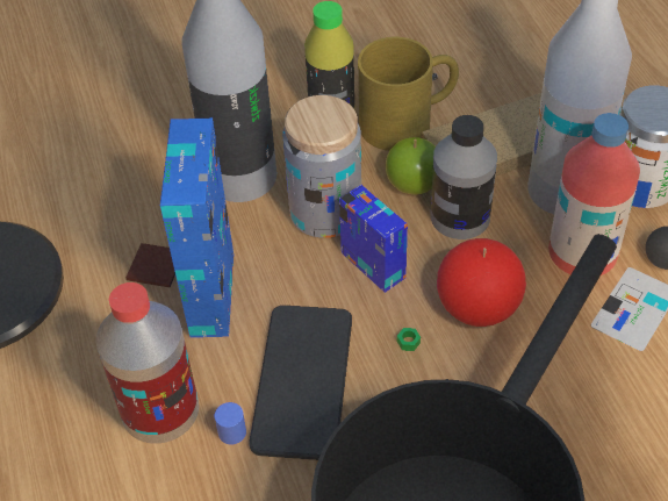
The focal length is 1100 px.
Query: The bottle at column 581, row 73 from the card at column 634, row 308, distance?
A: 0.506 m B: 0.233 m
Result: B
Query: How much distance separates the camera from the box at column 373, row 237?
A: 2.510 m B: 1.606 m C: 1.027 m D: 3.922 m
Result: C
Query: How far back from the lens is the bottle at column 581, row 73?
A: 0.516 m B: 0.984 m
Result: B
Query: How far off is pixel column 654, row 245 from whoever took this picture?
A: 1.057 m B: 1.679 m
Result: A
Query: Out of pixel column 399, row 86 and pixel column 489, row 450, which one is the farther away?
A: pixel column 399, row 86 B: pixel column 489, row 450
Result: A
Query: Can you estimate how far pixel column 231, row 204 is from the box at column 373, row 237?
A: 0.194 m B: 0.369 m C: 0.703 m
Result: A
